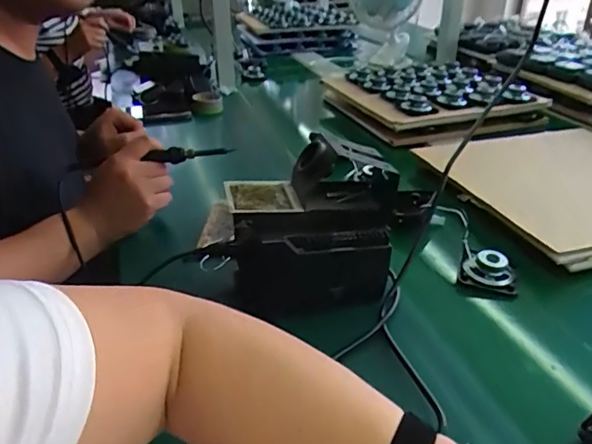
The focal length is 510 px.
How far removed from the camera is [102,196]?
63.6 centimetres

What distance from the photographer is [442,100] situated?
0.98m

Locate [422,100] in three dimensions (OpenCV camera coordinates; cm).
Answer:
(23.9, -22.9, 95.4)

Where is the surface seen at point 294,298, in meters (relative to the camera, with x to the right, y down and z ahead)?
(-0.001, 0.076, 0.504)

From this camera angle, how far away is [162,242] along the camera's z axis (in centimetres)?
79.3

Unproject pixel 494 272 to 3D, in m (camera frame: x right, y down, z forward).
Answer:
(0.225, 0.057, 0.574)

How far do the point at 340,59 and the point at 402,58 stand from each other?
0.773 ft

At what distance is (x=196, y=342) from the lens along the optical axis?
0.28 metres

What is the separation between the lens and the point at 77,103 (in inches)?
70.17

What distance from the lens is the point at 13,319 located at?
0.20m

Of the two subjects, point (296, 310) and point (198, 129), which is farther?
point (198, 129)

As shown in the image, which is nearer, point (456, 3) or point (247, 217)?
point (247, 217)

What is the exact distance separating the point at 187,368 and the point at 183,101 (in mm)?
936

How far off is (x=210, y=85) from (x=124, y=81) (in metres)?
0.27

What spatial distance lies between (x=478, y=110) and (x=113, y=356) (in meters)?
0.85

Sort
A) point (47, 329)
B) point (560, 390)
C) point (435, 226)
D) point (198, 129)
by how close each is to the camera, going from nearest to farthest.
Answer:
1. point (47, 329)
2. point (560, 390)
3. point (435, 226)
4. point (198, 129)

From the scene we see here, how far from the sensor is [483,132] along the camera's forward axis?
36.69 inches

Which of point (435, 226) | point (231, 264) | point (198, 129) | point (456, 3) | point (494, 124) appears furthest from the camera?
point (456, 3)

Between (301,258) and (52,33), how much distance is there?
126.7 centimetres

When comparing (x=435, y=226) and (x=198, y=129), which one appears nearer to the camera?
(x=435, y=226)

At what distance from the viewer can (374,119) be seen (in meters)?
0.96

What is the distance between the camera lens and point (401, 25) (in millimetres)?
1346

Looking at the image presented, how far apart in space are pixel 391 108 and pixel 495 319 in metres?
0.56
